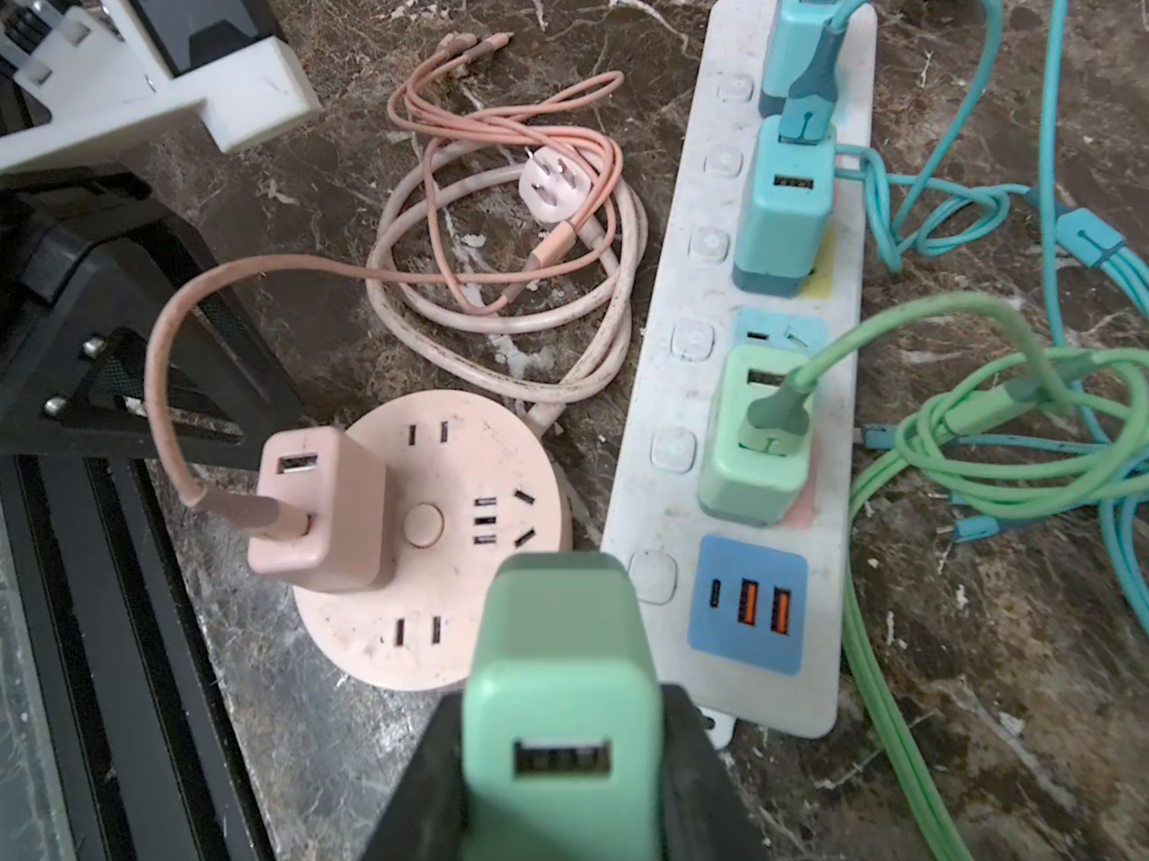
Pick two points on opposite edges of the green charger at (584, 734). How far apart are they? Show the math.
Real span ≈ 2.5 cm
Edge pixels: (462, 734), (663, 734)
Span in the image = 663 - 462 = 201 px
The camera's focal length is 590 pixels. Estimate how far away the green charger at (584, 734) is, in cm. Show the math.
Distance from the camera = focal length · real span / span in the image = 590 · 2.5 / 201 = 7.3 cm
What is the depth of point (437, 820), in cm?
6.7
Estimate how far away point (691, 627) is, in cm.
18.6
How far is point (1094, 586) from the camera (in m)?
0.204
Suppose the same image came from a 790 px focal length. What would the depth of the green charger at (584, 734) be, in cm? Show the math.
Distance from the camera = focal length · real span / span in the image = 790 · 2.5 / 201 = 9.8 cm
